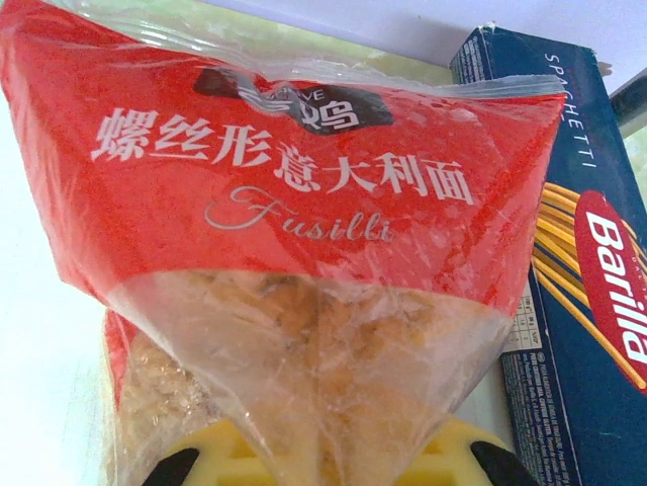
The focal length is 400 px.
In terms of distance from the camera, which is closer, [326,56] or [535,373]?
[535,373]

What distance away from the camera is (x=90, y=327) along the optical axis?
0.142 m

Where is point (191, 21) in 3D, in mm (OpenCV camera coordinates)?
(-94, -155, 272)

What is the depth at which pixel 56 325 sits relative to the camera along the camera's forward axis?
13.9 cm

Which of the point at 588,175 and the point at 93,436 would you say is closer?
the point at 93,436

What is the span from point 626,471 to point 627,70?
1.019ft

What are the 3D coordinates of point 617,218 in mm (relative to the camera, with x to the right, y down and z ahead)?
(126, -11, 169)

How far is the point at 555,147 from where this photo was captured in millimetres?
176

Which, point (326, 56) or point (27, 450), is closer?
point (27, 450)

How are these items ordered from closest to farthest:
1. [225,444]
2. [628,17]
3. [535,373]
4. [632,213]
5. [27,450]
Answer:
[225,444], [27,450], [535,373], [632,213], [628,17]

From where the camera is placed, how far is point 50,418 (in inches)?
5.13

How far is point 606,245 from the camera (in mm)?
161

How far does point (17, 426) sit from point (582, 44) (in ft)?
1.298

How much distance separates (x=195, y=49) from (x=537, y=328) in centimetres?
26.1

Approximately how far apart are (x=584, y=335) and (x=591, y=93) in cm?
12.6

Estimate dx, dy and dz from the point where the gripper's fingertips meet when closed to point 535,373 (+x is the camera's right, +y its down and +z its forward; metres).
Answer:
(0.079, 0.013, 0.057)

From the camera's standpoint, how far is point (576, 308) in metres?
0.150

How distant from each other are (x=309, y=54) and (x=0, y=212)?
219 millimetres

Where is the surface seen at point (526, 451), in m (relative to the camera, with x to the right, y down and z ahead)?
(0.077, 0.080, 0.151)

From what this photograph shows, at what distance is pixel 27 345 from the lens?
136 millimetres

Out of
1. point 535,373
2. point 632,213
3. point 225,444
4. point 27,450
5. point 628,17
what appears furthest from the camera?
point 628,17

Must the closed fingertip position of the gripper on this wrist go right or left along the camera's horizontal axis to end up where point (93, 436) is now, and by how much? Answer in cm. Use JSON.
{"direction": "left", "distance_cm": 8.1}

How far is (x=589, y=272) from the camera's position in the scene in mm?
155

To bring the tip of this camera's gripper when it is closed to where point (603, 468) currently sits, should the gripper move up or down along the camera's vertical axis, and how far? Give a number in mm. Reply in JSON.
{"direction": "down", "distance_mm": 38}

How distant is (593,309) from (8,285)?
21.8 cm

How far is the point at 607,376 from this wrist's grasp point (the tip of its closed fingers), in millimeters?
112

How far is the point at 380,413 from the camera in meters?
0.071
